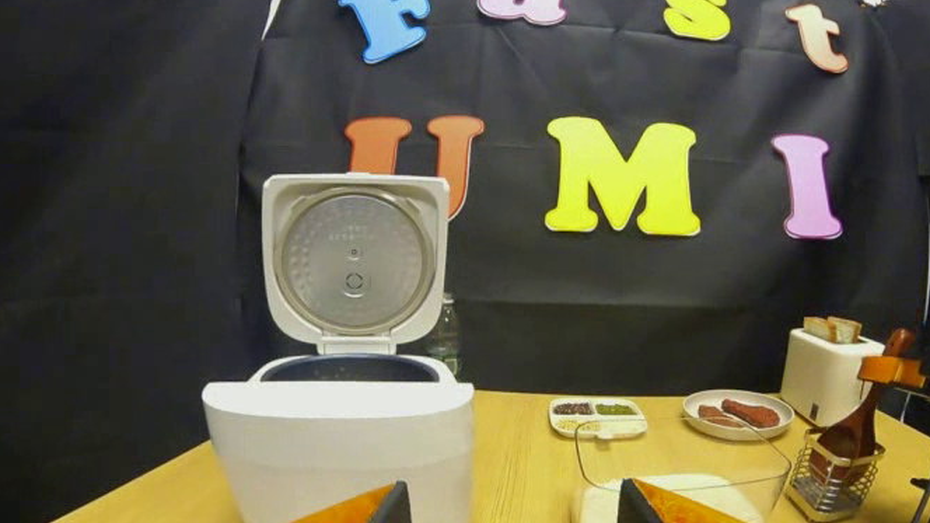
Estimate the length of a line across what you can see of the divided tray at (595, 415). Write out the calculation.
Physical span ≈ 16.0 cm
Edge pixels: (548, 417), (646, 420)
Span in pixels = √((646 - 548)² + (420 - 417)²) = 98 px
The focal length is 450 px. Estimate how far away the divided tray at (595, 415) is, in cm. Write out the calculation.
Distance = focal length · physical span / span in pixels = 450 · 16.0 / 98 = 73.5 cm
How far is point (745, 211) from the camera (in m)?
0.922
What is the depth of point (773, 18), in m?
0.886
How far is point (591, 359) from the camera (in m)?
0.945
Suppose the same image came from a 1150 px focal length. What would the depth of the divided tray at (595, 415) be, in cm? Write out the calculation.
Distance = focal length · physical span / span in pixels = 1150 · 16.0 / 98 = 187.8 cm
